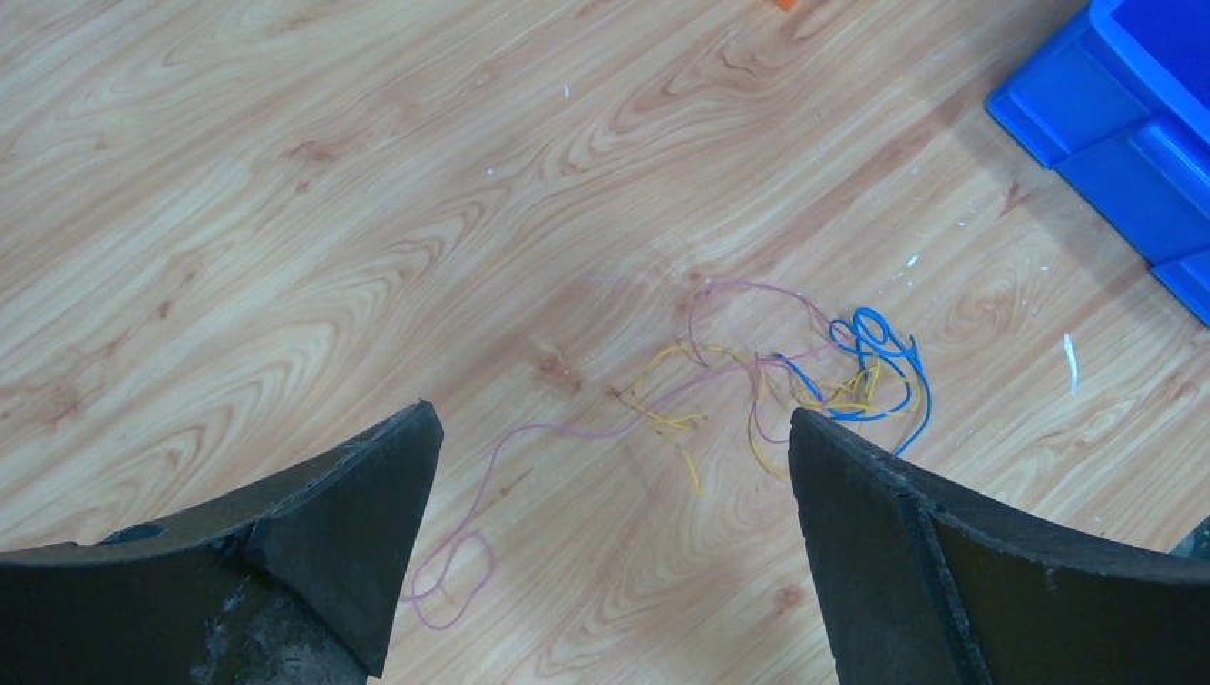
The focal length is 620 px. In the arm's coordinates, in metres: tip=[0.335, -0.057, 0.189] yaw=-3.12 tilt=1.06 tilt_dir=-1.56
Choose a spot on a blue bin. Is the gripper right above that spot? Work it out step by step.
Blue bin: pixel (1102, 106)
Spot straight below the gripper: (607, 437)
Offset right in the image ≈ 0.243 m
Offset up in the image ≈ 0.162 m
Image right, in the arm's axes = (cos(yaw), sin(yaw)) = (cos(-3.12), sin(-3.12)) = (-1.000, -0.022)
Image up, in the arm's axes = (-sin(yaw), cos(yaw)) = (0.022, -1.000)
Move = offset right * image right + offset up * image up = 0.243 * (-1.000, -0.022) + 0.162 * (0.022, -1.000) = (-0.239, -0.167) m
Goal = tip + move = (0.335, -0.057) + (-0.239, -0.167) = (0.096, -0.224) m
Length of the move = sqrt((-0.239)^2 + (-0.167)^2) = 0.292 m
Lined up (within 0.02 m)? 0.292 >= 0.02, so no
